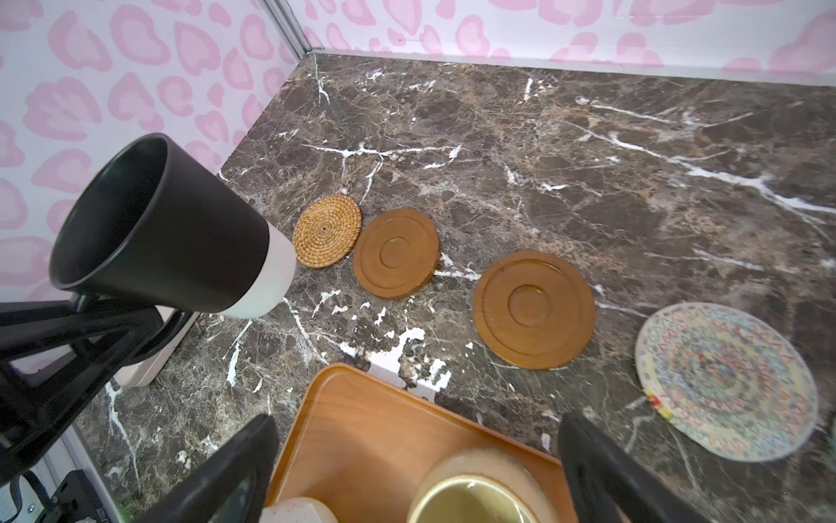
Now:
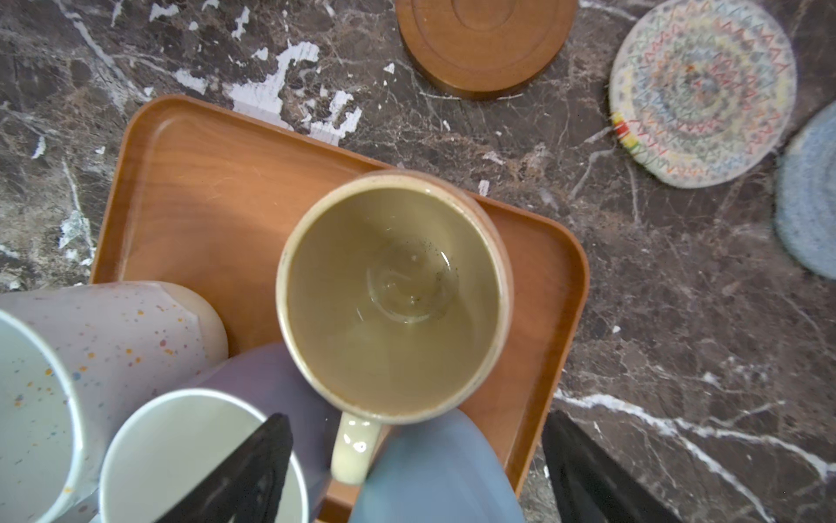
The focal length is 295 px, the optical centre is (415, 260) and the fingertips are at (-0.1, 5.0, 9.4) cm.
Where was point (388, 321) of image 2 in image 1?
out of view
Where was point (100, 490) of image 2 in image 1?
out of view
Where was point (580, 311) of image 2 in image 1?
out of view
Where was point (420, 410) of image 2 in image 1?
out of view
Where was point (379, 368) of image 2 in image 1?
out of view
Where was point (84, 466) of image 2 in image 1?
out of view
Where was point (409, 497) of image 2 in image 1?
out of view
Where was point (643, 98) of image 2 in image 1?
[667, 377]
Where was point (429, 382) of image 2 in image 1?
out of view
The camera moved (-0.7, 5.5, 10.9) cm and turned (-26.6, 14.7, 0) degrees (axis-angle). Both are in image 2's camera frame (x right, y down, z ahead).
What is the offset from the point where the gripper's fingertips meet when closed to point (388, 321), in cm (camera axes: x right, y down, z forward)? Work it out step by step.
Same point in image 1: out of view, so can't triangulate
Depth by eye ≈ 18.6 cm
Right of the camera ≈ -1.7 cm
Down from the camera ≈ 3.6 cm
From the fingertips = (right, down, depth) − fingertips = (-1.7, 3.6, 18.6) − (-0.1, 5.0, 9.4) = (-1.6, -1.4, 9.2) cm
If I closed now, would that point be between the fingertips? no
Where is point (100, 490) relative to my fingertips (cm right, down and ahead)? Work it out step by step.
Same point in image 1: out of view, so can't triangulate
Depth by eye ≈ 11.8 cm
Right of the camera ≈ -12.7 cm
Down from the camera ≈ 8.6 cm
From the fingertips = (right, down, depth) − fingertips = (-12.7, 8.6, 11.8) − (-0.1, 5.0, 9.4) = (-12.6, 3.6, 2.4) cm
If I closed now, would that point be between the fingertips? no
